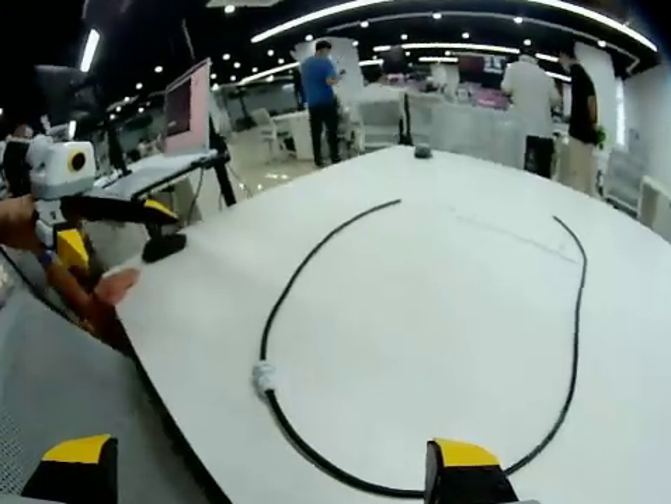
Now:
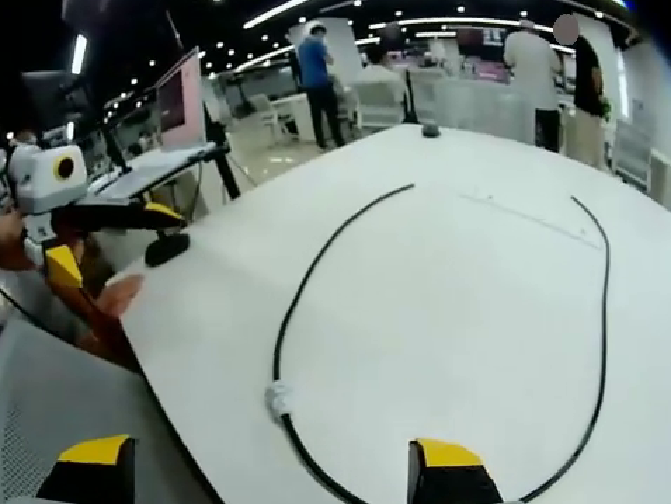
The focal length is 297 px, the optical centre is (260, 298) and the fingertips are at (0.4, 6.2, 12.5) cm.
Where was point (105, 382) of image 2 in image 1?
[101, 364]
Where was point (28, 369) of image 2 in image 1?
[26, 348]
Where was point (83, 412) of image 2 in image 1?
[80, 390]
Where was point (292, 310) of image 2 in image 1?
[280, 304]
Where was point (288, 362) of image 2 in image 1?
[274, 348]
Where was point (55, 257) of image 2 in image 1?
[66, 238]
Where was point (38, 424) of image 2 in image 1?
[32, 405]
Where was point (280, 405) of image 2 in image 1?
[265, 382]
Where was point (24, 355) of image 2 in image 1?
[23, 333]
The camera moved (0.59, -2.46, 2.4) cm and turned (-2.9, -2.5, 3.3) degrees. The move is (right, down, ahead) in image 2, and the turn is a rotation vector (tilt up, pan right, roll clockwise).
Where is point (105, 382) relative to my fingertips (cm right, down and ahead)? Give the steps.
Same point in image 1: (101, 364)
Lens distortion: too large to triangulate
Estimated depth ≈ 30.8 cm
Right of the camera ≈ -18.3 cm
Down from the camera ≈ 9.9 cm
Offset = (right, down, depth) - fingertips = (-18.3, 9.9, 30.8) - (0.4, 6.2, 12.5) = (-18.7, 3.7, 18.3) cm
Between the fingers? no
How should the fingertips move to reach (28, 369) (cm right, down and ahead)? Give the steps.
Same point in image 1: (26, 348)
Lens distortion: too large to triangulate
Estimated depth ≈ 22.3 cm
Right of the camera ≈ -23.1 cm
Down from the camera ≈ 7.1 cm
Offset = (right, down, depth) - fingertips = (-23.1, 7.1, 22.3) - (0.4, 6.2, 12.5) = (-23.5, 0.9, 9.8) cm
Between the fingers? no
